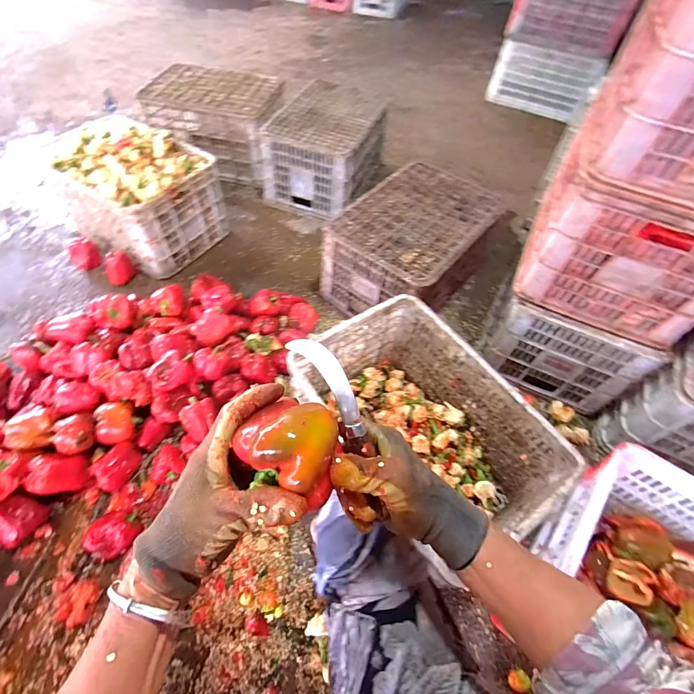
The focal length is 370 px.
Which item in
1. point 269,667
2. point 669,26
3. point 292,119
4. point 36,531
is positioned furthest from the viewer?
point 292,119

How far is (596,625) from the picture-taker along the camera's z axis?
28.0 centimetres

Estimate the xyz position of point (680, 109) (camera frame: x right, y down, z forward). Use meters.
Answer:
(0.471, -0.335, 0.565)

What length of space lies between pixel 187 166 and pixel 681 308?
1.287 meters

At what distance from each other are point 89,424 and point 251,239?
0.823 m

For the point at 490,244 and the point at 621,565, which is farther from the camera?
the point at 490,244

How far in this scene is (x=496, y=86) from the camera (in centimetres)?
215.1

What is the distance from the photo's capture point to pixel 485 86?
86.74 inches

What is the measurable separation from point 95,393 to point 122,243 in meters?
0.557

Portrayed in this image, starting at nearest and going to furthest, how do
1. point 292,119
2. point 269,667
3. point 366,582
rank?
1. point 366,582
2. point 269,667
3. point 292,119

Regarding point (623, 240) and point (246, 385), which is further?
point (246, 385)

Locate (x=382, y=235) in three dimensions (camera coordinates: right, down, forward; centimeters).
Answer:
(9.4, -29.7, 103.1)

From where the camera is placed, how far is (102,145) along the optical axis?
3.783 feet

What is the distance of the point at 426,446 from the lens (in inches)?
34.42

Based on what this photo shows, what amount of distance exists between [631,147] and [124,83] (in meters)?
2.253

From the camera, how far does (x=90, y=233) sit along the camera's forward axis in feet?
4.142

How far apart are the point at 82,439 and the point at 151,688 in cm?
69.8

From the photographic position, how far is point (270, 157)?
135.4 centimetres

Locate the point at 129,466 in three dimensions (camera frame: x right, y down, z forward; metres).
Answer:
(-0.486, 0.269, 0.805)

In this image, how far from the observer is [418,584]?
390mm

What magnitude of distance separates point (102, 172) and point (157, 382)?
68.0 centimetres

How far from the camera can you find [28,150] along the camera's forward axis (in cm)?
156.1
